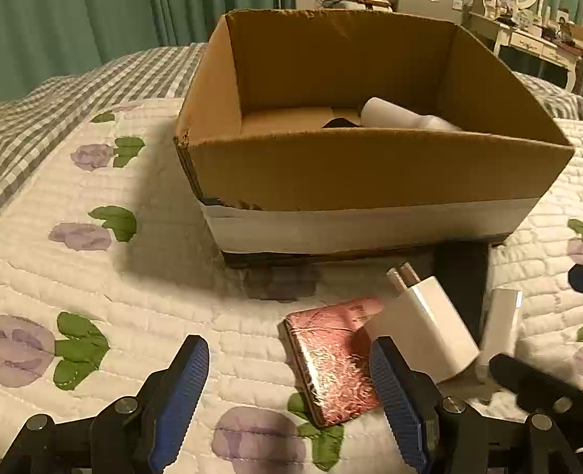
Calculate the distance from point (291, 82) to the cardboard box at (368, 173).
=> about 19.0 cm
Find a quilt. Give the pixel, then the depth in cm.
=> (37, 268), 15.3 cm
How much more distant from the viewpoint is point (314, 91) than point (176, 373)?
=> about 20.7 cm
